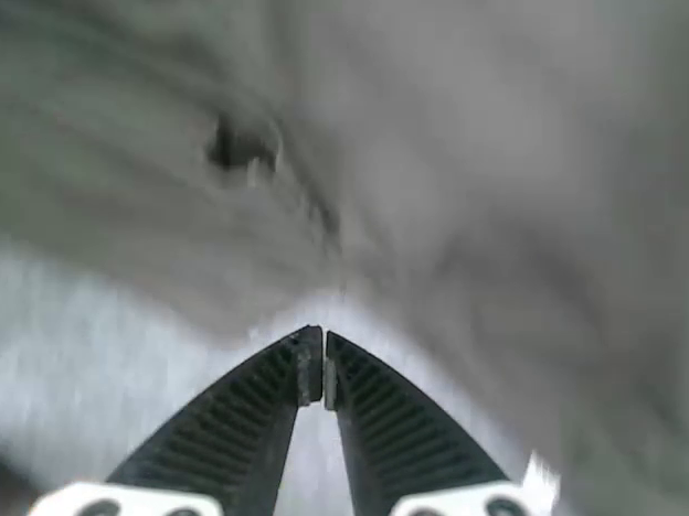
Question: hey which is further back, the spot at 72,204 or the spot at 272,420
Answer: The spot at 72,204.

Question: Between the spot at 59,270 and the spot at 72,204, how far is it? A rough figure will do.
Answer: About 3 cm.

Question: Find the distance between the spot at 367,339 and the camera. A rough figure will do.
Answer: About 19 cm.

Question: What depth would a depth sensor at the camera report for the spot at 208,453? A rough figure will do.
Answer: About 9 cm.

Question: Relative to the spot at 373,504, how far back does the spot at 59,270 sit? A rough figure will do.
Answer: About 11 cm.

Question: Judging from the image, how far is the spot at 42,322 from the spot at 367,339? A rough figure will do.
Answer: About 12 cm.

Question: Estimate the camera's range to the spot at 42,322. A rough figure will do.
Answer: About 19 cm.

